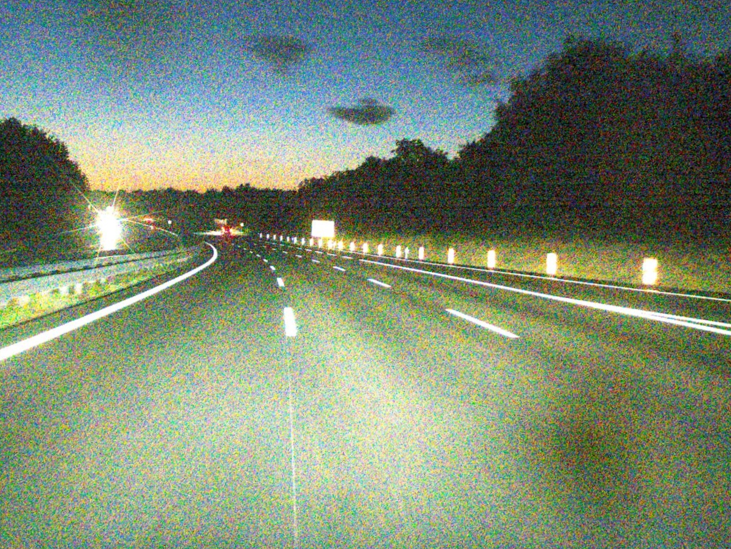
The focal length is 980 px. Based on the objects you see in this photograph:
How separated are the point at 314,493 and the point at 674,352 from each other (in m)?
9.38

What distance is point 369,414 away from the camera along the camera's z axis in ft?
29.2

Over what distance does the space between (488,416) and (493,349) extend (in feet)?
18.4

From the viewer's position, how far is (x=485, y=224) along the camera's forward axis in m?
74.7

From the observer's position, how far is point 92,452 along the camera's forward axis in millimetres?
7247

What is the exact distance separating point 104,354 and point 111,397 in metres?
3.80

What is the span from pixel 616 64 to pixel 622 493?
5600 cm

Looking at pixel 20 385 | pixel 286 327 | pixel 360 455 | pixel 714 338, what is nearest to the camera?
pixel 360 455

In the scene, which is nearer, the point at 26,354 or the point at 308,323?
the point at 26,354

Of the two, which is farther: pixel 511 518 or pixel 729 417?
pixel 729 417

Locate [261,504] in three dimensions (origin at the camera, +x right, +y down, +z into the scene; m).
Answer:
(-0.62, 1.30, 5.85)

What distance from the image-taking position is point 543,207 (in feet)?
199

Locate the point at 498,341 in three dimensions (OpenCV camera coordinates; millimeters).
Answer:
(2096, 1004, 15637)

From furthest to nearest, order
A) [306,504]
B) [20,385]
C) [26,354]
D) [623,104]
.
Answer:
[623,104], [26,354], [20,385], [306,504]

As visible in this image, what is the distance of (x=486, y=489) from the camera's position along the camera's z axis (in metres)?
6.26

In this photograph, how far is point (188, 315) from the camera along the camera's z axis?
20183mm

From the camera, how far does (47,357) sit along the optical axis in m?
12.8

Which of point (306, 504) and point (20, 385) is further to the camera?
point (20, 385)

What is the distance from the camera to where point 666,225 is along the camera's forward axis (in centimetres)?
4206

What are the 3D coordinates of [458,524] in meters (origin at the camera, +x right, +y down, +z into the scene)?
(0.51, 1.31, 5.46)

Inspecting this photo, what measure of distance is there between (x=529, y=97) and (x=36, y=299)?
47.1 meters

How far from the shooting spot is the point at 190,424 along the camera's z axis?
8311 mm

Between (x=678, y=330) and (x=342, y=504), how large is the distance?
519 inches
